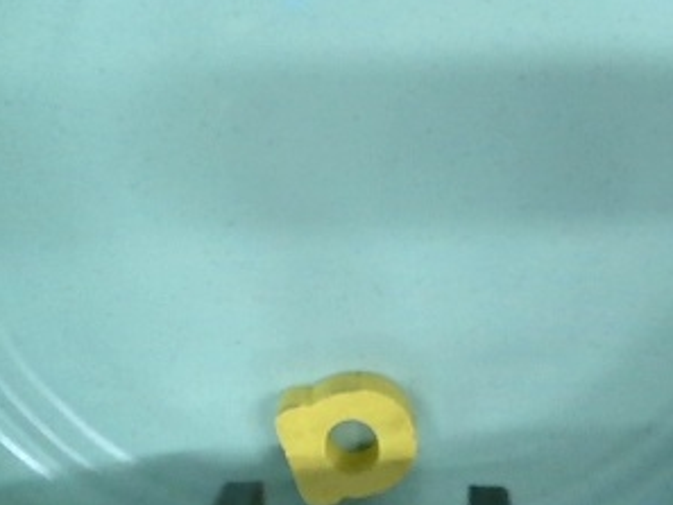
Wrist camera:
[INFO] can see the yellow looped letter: Yes.
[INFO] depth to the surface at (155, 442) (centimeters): 17.4
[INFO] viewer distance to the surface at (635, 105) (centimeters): 15.4
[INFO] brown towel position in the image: Not visible.
